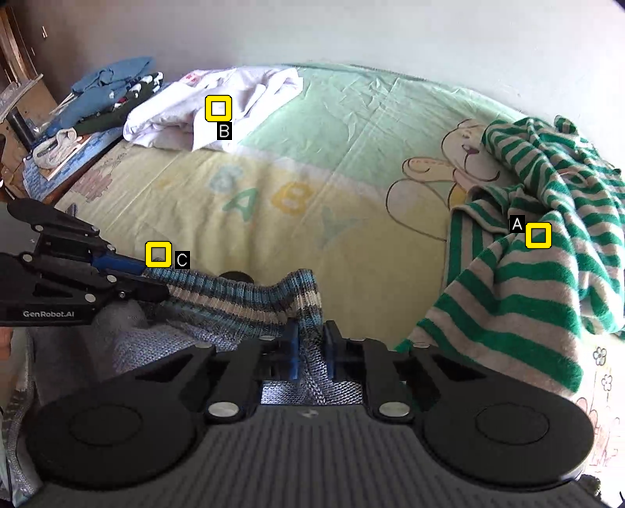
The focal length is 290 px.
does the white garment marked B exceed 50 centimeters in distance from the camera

No

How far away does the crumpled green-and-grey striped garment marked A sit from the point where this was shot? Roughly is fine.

Looks like 14 centimeters.

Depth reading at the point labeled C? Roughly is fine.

The depth is 24 centimeters.

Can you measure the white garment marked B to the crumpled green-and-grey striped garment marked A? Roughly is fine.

Around 36 centimeters, point to point.

